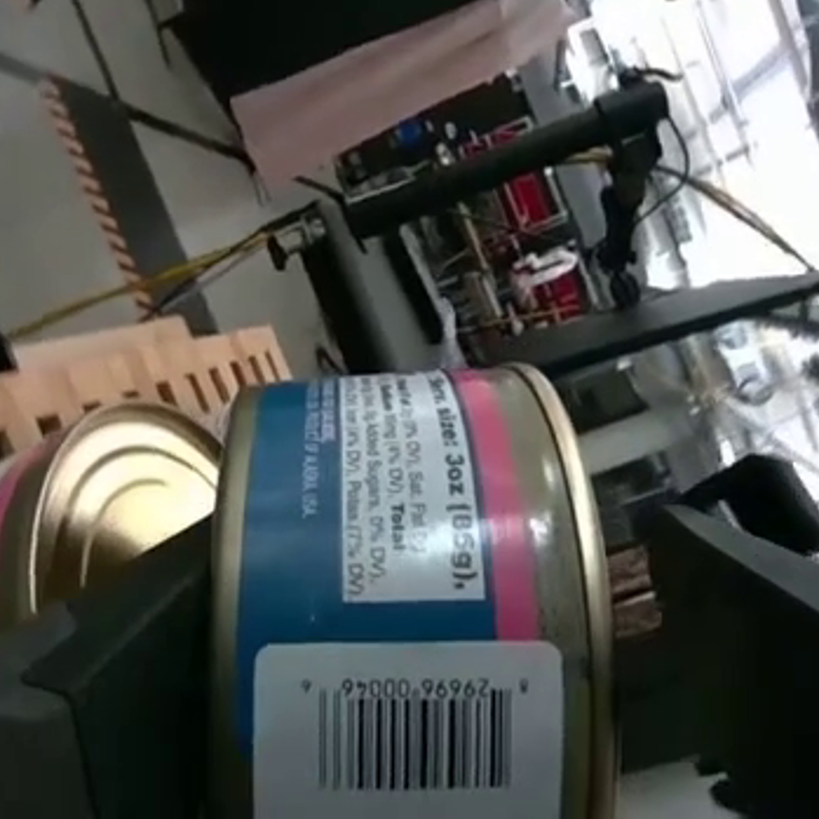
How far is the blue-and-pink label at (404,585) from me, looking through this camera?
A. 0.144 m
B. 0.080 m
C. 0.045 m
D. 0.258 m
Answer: B. 0.080 m
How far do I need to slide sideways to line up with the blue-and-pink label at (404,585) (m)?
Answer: left by 0.008 m
